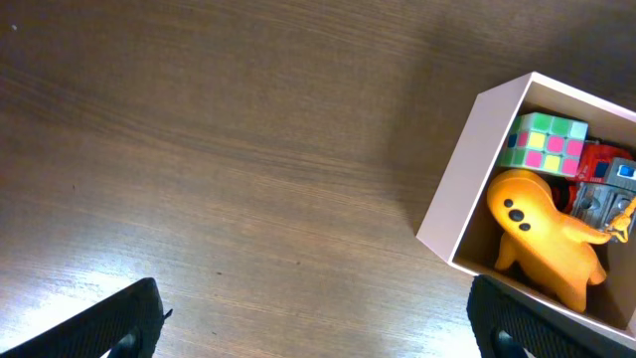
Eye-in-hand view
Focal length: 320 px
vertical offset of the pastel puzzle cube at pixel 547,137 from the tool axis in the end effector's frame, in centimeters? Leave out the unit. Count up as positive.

-3.3

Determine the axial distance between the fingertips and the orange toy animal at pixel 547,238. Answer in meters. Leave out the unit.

0.194

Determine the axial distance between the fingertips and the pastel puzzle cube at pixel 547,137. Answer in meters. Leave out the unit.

0.243

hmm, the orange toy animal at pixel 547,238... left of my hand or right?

right

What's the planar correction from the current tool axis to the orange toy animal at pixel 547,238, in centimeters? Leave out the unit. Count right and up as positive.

+22.9, -12.3

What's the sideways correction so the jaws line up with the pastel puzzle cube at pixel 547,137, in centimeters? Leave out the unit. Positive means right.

+23.2

